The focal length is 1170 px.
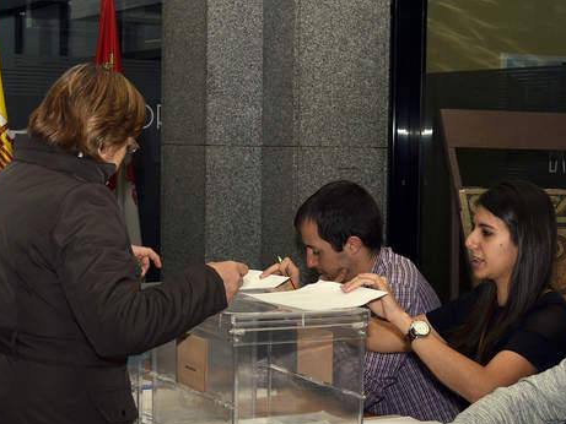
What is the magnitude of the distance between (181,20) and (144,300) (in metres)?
3.03

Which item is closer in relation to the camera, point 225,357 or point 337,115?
point 225,357

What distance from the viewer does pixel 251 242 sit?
494cm

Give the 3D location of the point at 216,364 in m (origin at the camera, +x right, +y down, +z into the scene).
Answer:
(-0.15, 0.34, 2.58)

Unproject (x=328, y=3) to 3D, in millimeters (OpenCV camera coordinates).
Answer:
(184, -845, 4747)

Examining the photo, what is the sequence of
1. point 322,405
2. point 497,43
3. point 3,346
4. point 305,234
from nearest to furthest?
1. point 3,346
2. point 322,405
3. point 305,234
4. point 497,43

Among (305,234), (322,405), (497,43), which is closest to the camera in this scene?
(322,405)

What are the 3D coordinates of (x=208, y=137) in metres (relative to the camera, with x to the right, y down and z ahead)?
(-0.31, -0.31, 4.86)

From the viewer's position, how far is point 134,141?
2494 mm

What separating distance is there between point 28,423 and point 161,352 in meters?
0.67

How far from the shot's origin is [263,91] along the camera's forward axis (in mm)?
4937

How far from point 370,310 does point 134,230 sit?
94.4 inches

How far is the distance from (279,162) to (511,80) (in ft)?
3.25

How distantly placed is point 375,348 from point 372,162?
5.71 feet

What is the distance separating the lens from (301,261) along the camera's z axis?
4.75 meters

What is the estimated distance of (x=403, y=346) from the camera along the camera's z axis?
3.20 meters

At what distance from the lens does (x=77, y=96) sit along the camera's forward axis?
2.32m

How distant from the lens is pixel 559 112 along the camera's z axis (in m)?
4.38

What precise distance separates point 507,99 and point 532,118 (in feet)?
0.56

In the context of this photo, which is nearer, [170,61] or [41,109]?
[41,109]

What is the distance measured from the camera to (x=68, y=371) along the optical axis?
7.29ft

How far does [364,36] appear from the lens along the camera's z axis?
4818 mm
